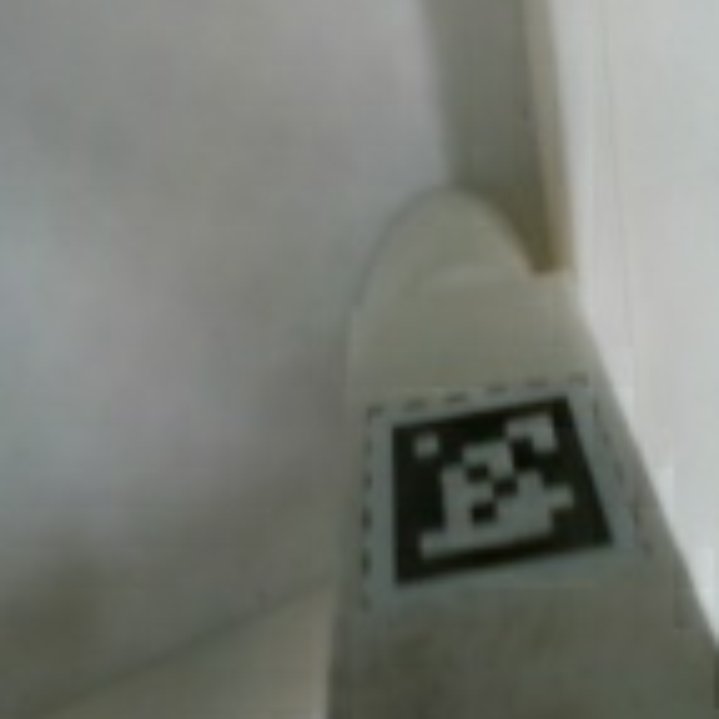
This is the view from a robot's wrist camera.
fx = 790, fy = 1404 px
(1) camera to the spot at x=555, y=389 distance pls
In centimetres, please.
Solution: approx. 9.6 centimetres
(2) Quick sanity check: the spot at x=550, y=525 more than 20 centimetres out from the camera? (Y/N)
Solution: N
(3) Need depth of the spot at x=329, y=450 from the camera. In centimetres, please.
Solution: approx. 14.6 centimetres
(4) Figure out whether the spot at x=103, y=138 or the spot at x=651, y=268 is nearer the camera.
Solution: the spot at x=651, y=268
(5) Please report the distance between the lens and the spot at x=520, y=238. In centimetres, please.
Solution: approx. 13.7 centimetres
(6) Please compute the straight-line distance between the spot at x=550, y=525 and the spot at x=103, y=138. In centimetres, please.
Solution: approx. 8.9 centimetres
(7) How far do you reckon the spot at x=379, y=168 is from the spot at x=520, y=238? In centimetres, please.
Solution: approx. 2.5 centimetres
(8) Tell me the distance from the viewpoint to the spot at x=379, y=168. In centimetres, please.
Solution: approx. 13.6 centimetres
